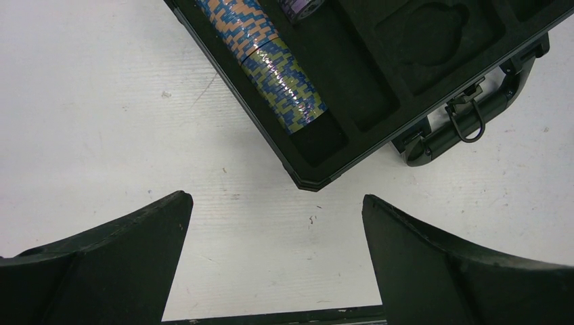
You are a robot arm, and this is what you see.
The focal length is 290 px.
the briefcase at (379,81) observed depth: 9.8 in
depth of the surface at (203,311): 12.7 in
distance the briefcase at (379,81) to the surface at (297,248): 7.3 in
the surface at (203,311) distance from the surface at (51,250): 11.3 in
